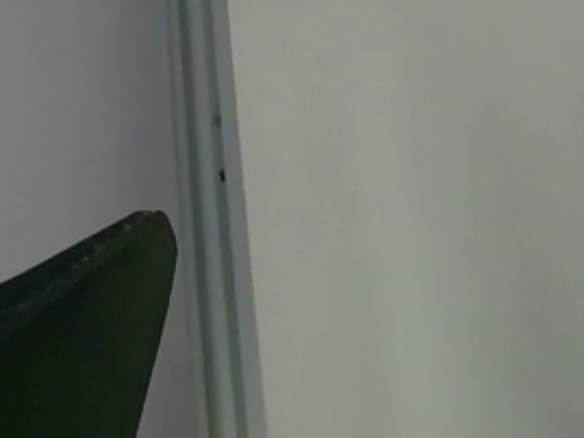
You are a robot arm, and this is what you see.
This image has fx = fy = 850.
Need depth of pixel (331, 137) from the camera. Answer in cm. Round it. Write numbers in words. Fifty-six centimetres.
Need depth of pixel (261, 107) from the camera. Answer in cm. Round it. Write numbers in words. Fifty-nine centimetres.
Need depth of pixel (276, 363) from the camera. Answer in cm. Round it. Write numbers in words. Fifty-five centimetres.
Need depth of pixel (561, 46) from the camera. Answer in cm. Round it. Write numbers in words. Forty-nine centimetres.
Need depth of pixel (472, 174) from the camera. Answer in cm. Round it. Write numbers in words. Fifty-one centimetres.
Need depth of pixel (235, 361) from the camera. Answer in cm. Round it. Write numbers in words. Fifty-nine centimetres.
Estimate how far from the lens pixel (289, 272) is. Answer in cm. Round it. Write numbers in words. Fifty-six centimetres.
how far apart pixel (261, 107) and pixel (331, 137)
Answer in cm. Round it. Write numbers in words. Six centimetres.
